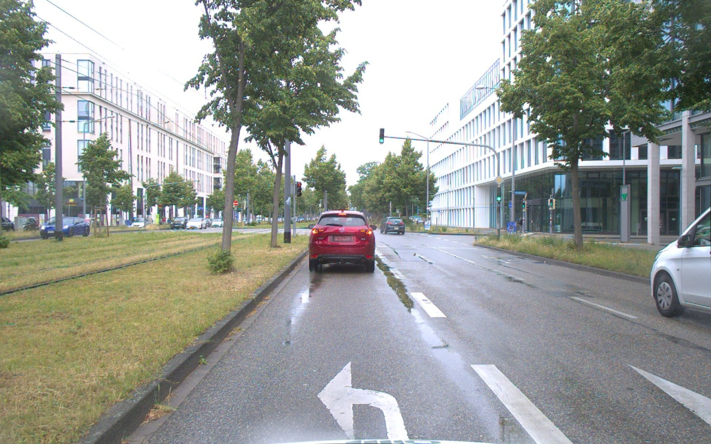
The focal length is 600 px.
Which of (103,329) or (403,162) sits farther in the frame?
(403,162)

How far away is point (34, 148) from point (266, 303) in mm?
19025

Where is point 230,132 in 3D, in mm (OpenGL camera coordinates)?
(-2966, 1856, -13571)

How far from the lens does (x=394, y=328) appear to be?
26.5ft

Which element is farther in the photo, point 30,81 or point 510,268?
point 30,81

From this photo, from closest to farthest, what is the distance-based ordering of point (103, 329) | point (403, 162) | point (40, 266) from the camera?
1. point (103, 329)
2. point (40, 266)
3. point (403, 162)

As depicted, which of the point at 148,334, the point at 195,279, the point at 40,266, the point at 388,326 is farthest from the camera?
the point at 40,266

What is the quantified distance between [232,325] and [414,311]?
3.30 m

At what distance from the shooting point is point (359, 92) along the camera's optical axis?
24.2 m

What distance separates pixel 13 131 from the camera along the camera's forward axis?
959 inches

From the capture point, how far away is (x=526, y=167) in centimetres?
6722

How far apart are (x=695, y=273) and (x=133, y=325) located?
25.8ft

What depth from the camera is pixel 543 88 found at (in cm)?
2225

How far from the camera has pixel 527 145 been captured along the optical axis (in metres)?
68.4

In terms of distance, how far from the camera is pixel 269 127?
23499mm

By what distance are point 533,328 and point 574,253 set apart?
1373 centimetres

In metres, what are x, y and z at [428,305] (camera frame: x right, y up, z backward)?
(1.18, -1.45, -10.51)

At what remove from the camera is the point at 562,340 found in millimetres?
7519

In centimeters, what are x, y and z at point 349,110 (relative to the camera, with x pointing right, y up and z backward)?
(-49, 415, -2401)

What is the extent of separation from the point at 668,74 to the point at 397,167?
6262 centimetres

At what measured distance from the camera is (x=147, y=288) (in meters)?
11.6

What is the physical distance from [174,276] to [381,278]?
5.13 meters

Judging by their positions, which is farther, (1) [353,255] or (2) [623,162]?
(2) [623,162]
